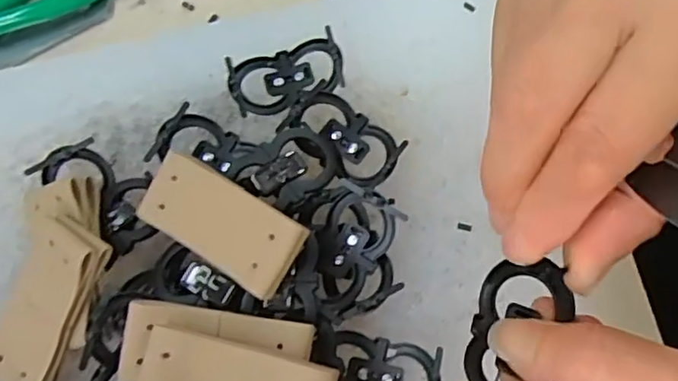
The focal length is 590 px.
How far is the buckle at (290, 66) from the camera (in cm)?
25.0
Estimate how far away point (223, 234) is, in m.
0.209
